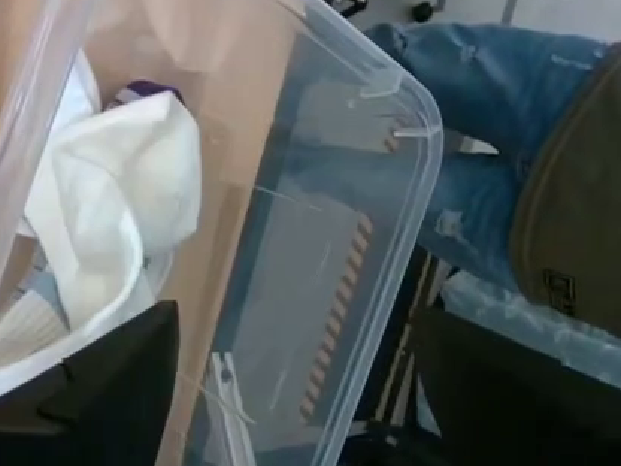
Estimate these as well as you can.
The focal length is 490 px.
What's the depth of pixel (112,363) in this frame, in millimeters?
71 millimeters

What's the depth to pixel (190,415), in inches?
14.4 inches

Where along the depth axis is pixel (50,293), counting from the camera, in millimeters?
271 millimeters

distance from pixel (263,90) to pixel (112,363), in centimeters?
29.9 centimeters

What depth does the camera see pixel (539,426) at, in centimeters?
7.0 centimeters

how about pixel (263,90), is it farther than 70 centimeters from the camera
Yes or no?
No

